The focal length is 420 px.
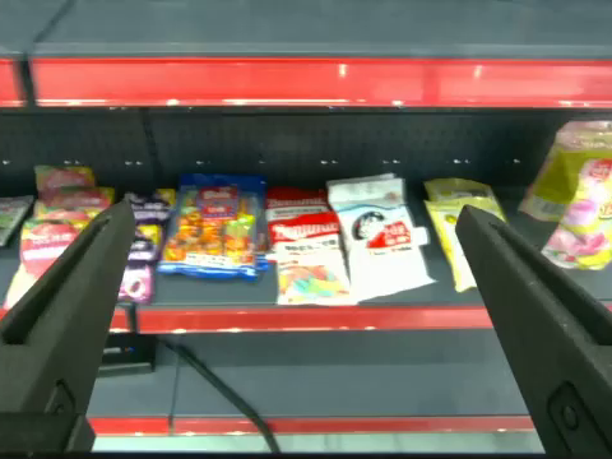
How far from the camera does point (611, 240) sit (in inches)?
28.52

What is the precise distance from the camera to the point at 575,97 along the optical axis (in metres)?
0.391

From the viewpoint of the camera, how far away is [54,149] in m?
0.735

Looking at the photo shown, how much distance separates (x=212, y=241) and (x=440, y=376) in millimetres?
661

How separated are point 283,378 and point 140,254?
1.570 feet

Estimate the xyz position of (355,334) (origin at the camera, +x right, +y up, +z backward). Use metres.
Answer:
(0.120, -0.264, -1.053)

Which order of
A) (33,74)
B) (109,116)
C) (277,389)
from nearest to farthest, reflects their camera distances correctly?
1. (33,74)
2. (109,116)
3. (277,389)

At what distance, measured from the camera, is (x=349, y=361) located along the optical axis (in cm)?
100.9

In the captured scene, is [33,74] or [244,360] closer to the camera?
[33,74]

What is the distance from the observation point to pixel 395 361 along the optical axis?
40.27 inches

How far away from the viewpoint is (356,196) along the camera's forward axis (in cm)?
75.8

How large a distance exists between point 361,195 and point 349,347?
44.1 cm

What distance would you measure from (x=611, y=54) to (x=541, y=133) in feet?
1.512

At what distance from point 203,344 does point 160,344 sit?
0.105 m

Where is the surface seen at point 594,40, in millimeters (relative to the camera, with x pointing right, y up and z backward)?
(257, 169, -400)

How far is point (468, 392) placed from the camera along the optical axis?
0.997 meters

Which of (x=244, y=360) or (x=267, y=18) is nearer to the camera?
(x=267, y=18)

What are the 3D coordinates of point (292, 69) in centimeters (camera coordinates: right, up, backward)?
(-1.2, 13.5, -35.6)

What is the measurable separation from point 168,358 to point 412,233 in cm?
63.3

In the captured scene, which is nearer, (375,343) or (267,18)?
(267,18)

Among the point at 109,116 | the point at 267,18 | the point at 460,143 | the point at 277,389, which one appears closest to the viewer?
the point at 267,18

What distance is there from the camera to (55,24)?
0.376 meters

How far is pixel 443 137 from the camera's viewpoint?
796 mm
